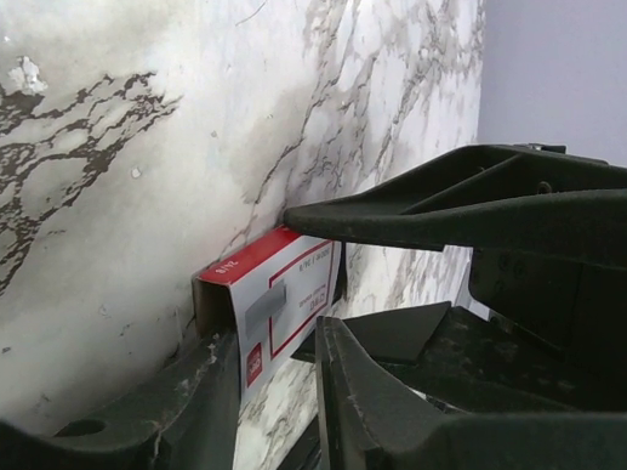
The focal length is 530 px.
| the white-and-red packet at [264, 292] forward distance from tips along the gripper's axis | 0.7 centimeters |
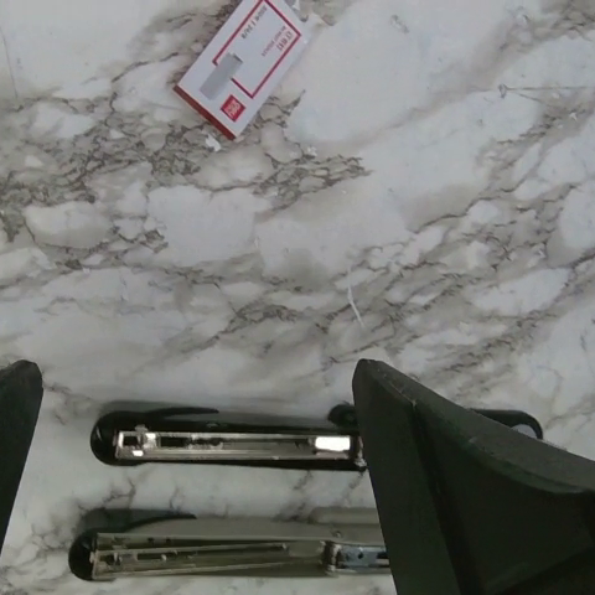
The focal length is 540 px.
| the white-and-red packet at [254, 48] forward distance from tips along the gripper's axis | 18.8 centimeters |
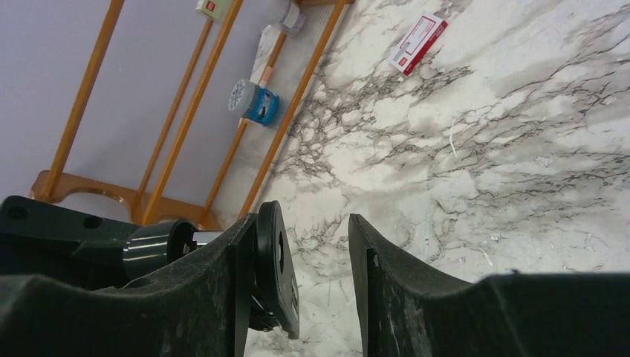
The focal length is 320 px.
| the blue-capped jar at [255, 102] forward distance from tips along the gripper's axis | 37.6 centimeters |
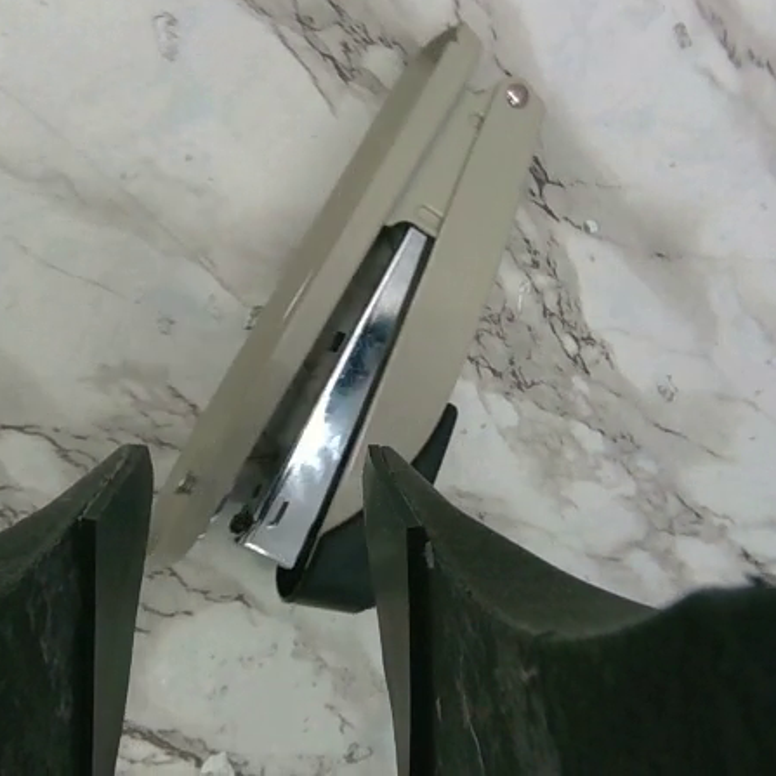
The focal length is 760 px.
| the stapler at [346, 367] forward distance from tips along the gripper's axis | 4.2 centimeters |
